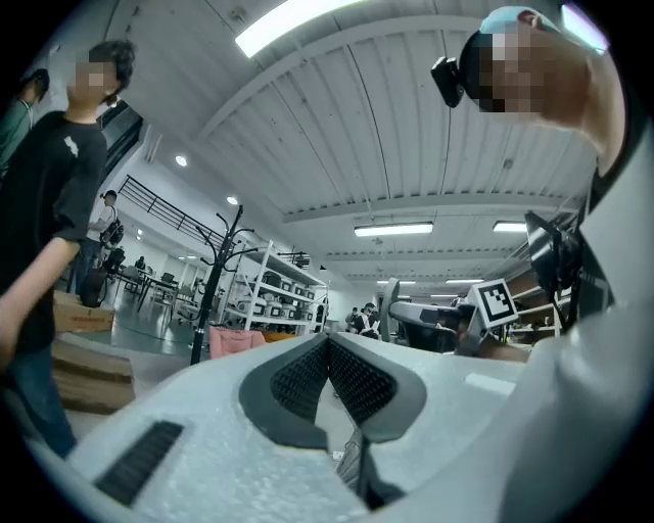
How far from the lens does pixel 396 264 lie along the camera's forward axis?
150.88 inches

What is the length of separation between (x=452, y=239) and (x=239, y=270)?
153.11 inches

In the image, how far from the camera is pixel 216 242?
5.57 m

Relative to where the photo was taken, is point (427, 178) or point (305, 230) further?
point (305, 230)

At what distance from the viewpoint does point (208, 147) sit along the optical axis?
1.44 metres

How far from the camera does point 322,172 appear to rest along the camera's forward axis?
1.86 m

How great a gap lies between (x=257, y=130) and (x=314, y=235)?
236.7cm

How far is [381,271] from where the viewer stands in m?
4.35

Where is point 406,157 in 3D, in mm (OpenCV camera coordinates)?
(886, -1143, 1446)

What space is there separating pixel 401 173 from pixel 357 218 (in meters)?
1.12

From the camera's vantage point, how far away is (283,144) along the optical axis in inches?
60.01

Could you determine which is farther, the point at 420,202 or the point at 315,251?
the point at 315,251

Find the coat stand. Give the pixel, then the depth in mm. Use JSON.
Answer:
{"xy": [211, 283], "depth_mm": 739}

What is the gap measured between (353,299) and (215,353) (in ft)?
13.09

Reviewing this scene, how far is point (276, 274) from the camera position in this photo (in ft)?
7.46

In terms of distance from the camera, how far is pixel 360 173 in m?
1.78

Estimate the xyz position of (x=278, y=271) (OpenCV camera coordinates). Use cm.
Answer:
(-89.0, 22.4, 271.4)
